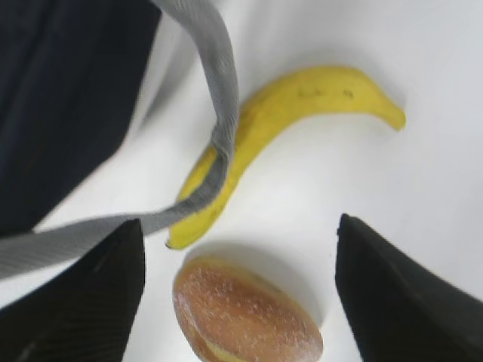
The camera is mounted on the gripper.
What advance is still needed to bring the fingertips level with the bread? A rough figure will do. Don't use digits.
eight centimetres
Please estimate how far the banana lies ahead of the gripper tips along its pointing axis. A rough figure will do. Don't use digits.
seventeen centimetres
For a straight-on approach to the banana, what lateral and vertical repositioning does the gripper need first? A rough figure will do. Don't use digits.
right five centimetres, up one centimetre
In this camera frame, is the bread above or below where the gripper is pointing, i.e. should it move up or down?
down
